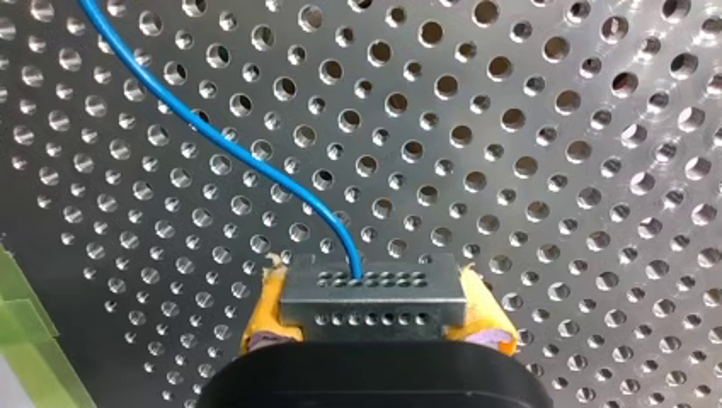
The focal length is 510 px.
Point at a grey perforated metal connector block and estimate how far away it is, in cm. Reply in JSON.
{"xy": [397, 305], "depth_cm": 10.8}
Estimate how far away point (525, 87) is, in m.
0.193
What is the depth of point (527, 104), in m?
0.194
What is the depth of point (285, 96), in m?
0.208
